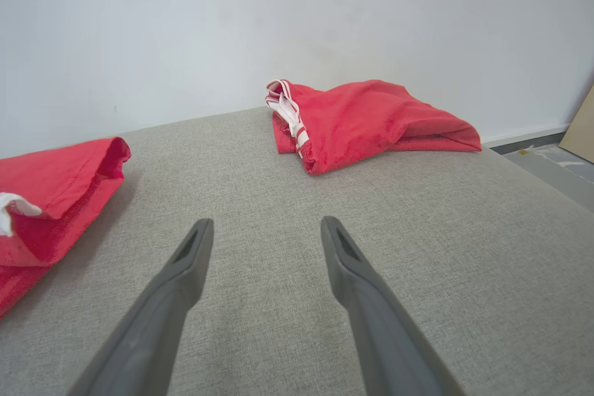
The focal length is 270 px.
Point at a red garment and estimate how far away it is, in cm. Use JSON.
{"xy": [358, 120], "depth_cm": 27.3}
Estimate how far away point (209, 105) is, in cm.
56.7
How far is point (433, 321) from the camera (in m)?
0.151
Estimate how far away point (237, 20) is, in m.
0.491
